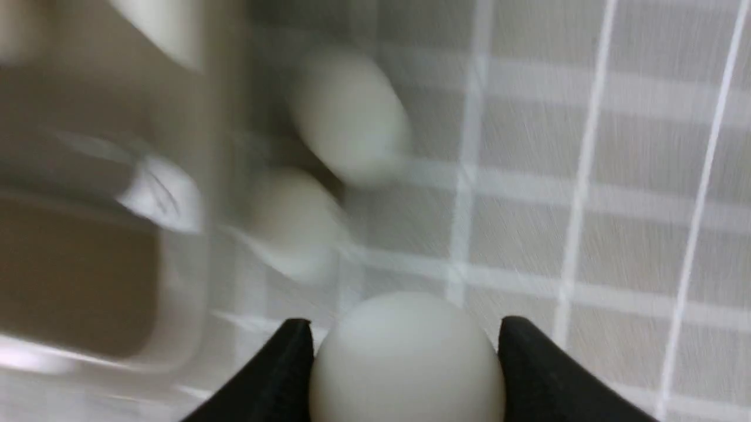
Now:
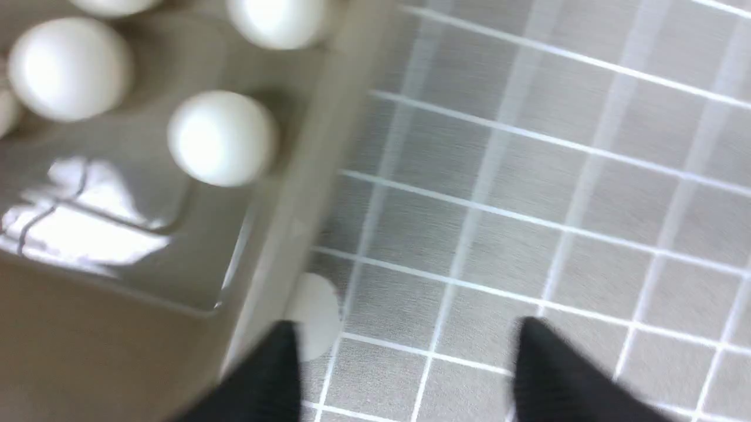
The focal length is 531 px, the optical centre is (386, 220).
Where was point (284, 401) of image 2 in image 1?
on the gripper
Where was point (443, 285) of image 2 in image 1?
[455, 195]
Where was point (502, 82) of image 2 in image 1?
out of view
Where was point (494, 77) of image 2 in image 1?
out of view
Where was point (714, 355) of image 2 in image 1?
out of view
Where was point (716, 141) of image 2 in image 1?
out of view
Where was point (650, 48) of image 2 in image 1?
out of view
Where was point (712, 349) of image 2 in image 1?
out of view
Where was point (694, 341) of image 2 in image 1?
out of view
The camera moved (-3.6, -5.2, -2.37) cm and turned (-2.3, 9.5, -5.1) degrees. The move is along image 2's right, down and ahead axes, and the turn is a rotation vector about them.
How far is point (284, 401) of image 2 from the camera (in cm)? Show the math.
Match in image 1: it moves with the camera, so can't triangulate
Estimated depth ~ 9.9 cm
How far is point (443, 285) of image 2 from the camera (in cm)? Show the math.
Match in image 1: (455, 195)
Lens distortion: small
Corrected for the turn = (455, 195) rotated by (2.3, -9.5, 5.1) degrees = (370, 176)
Shift in y = 176 - 285 = -109 px
Pixels from centre = 176 - 220 = -44 px
Depth = (focal length * move down - pixels from centre * move ahead) / shift = (531 * (-5.2) - (-44) * (-2.37)) / (-109) = (-2761.2 - 104.28) / (-109) = -2865.48 / (-109) = 26.3 cm
